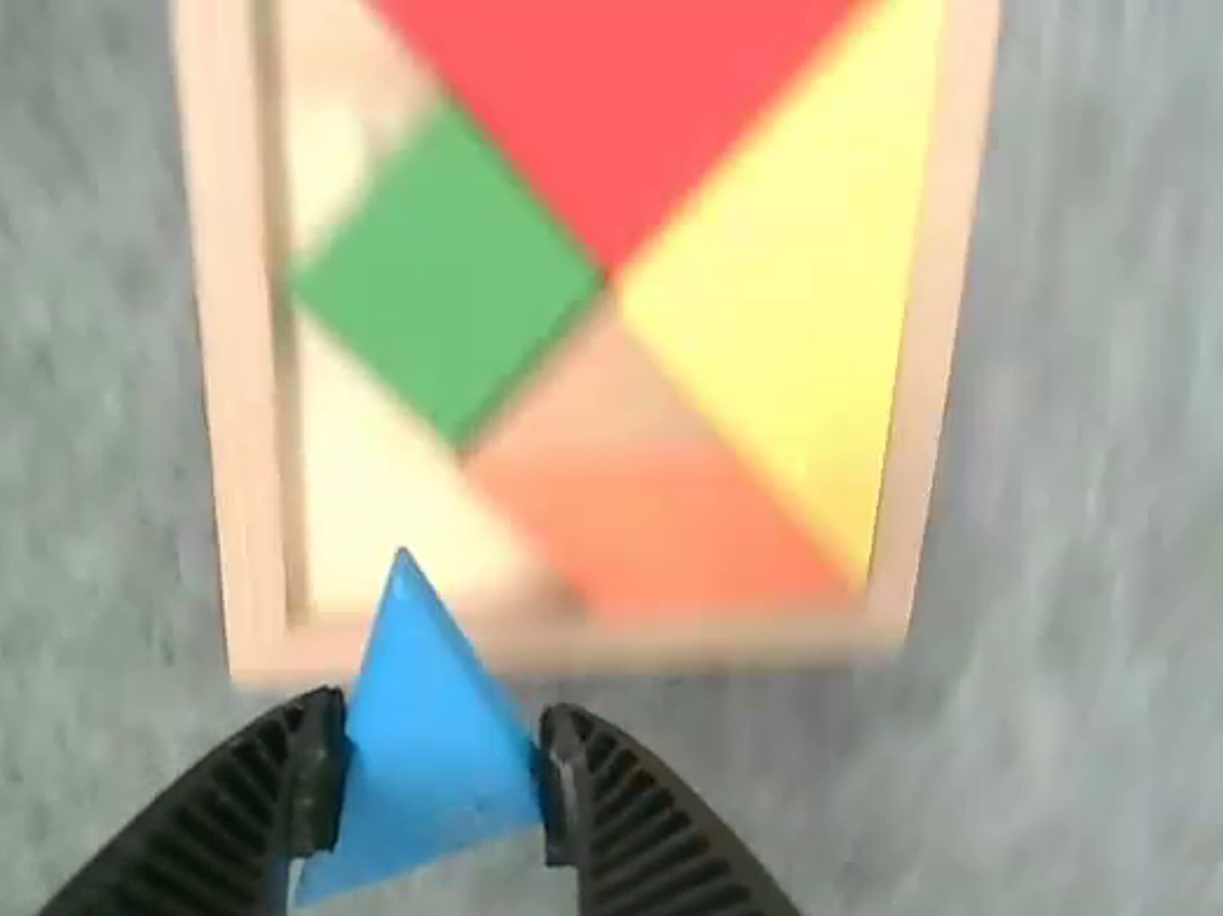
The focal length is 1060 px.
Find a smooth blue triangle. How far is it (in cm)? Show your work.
Position in the image: (411, 692)
Edge pixels: (347, 727), (534, 781)
Size in pixels = sqrt((534 - 347)^2 + (781 - 727)^2) = 195 px
Physical size: about 2.2 cm
Distance from the camera = focal length * physical size / size in pixels = 1060 * 2.2 / 195 = 12.0 cm
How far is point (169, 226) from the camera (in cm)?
15.9
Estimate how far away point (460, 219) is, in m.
0.15
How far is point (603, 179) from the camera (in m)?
0.16
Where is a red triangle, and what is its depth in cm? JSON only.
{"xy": [636, 94], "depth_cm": 15.6}
